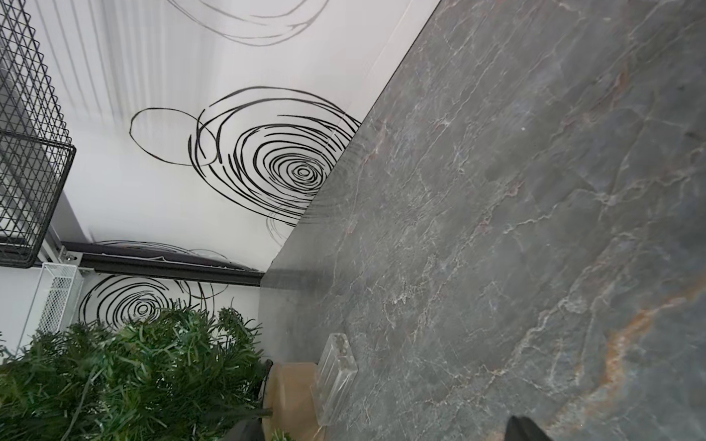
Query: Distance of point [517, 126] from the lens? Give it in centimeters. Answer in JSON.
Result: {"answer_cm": 19.8}
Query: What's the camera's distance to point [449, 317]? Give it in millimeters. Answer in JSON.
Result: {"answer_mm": 221}
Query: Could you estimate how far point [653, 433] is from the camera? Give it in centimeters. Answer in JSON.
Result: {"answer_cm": 11.0}
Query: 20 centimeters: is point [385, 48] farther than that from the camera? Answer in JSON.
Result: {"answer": true}
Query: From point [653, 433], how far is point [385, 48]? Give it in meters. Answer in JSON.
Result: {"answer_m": 0.385}
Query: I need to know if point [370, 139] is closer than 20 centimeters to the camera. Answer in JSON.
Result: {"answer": false}
